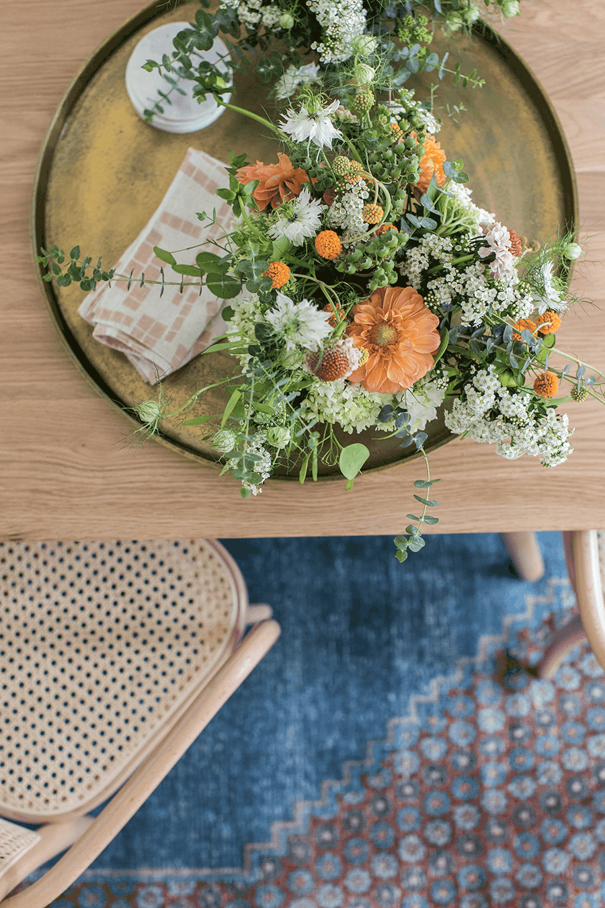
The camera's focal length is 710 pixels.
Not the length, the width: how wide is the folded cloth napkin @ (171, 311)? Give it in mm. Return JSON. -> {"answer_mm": 112}
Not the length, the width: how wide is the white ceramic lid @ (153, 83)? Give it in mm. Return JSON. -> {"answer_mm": 107}
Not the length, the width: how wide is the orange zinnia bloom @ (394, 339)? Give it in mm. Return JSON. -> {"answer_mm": 81}
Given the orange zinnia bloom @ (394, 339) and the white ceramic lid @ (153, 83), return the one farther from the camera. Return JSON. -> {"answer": "white ceramic lid"}
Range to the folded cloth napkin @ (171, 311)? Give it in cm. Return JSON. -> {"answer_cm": 69.8}
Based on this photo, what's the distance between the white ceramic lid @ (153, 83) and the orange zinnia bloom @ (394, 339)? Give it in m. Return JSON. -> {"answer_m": 0.393}
